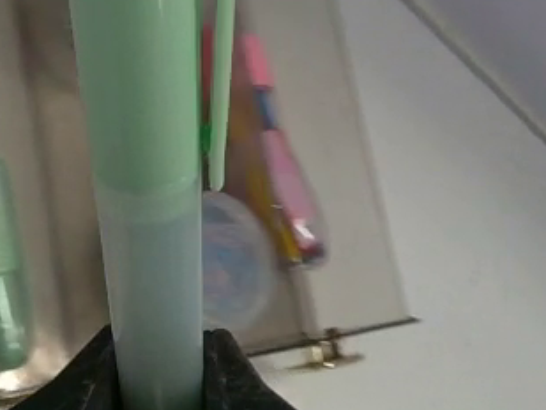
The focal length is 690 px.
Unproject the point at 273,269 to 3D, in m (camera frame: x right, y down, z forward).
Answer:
(0.000, 0.029, 0.305)

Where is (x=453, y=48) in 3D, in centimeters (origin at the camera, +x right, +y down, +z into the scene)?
(14.9, -12.9, 61.1)

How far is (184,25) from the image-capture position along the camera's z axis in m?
0.078

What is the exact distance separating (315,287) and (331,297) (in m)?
0.012

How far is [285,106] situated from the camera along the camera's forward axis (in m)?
0.400

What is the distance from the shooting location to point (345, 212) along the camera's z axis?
0.376m

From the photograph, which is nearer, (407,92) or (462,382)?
(462,382)

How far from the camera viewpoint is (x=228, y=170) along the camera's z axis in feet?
1.085

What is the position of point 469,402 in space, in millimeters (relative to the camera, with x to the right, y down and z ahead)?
(134, 135, 480)

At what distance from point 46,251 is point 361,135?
17.5 cm

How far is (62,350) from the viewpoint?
0.912ft

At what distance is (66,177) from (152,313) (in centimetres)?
22.1

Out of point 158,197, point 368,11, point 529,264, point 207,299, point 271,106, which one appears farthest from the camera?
point 529,264

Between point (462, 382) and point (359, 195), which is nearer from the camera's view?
point (359, 195)

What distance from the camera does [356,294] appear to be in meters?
0.370

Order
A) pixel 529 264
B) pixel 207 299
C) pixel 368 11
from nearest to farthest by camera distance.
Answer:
pixel 207 299
pixel 368 11
pixel 529 264

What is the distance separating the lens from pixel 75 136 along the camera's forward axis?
0.313m

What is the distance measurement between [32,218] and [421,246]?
290 millimetres

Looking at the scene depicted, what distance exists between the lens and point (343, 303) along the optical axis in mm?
374

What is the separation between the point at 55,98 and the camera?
31.1 centimetres

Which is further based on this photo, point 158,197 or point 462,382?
point 462,382

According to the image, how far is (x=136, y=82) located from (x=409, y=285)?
1.345 feet

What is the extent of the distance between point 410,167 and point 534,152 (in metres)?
0.208
